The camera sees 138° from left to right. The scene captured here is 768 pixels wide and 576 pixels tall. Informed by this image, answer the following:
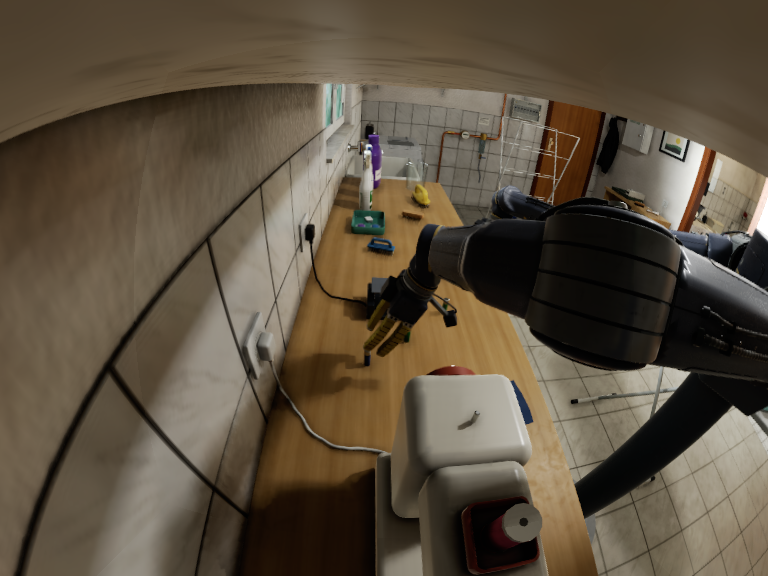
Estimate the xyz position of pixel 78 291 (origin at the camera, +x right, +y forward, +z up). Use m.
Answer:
(-0.205, 0.144, -0.002)

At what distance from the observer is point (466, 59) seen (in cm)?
6.6

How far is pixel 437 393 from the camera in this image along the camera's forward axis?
0.315 meters

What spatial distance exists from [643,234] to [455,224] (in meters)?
1.265

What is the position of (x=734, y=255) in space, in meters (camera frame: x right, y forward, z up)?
(0.844, 0.427, 0.078)

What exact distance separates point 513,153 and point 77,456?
4.355m

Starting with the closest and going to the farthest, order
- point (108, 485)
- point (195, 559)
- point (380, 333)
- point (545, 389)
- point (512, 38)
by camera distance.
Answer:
point (512, 38)
point (108, 485)
point (195, 559)
point (380, 333)
point (545, 389)

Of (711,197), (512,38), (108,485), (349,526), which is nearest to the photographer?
(512,38)

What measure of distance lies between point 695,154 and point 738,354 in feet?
12.075

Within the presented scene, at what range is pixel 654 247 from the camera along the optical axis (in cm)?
13.2

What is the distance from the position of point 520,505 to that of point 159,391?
313 millimetres

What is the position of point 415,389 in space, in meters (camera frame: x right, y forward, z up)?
(0.033, 0.322, -0.106)

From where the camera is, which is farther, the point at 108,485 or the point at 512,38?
the point at 108,485

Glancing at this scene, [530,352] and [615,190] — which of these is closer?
[530,352]

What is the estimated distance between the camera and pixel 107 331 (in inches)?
6.87

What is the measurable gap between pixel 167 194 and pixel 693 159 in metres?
3.972

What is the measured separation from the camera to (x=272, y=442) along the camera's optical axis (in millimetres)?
520

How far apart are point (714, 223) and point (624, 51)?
18.456 feet

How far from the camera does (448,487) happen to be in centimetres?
23.2

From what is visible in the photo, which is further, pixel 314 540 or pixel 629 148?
pixel 629 148

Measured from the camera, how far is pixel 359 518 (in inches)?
16.56

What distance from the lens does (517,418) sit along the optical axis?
29.1cm

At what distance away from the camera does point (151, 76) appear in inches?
2.57
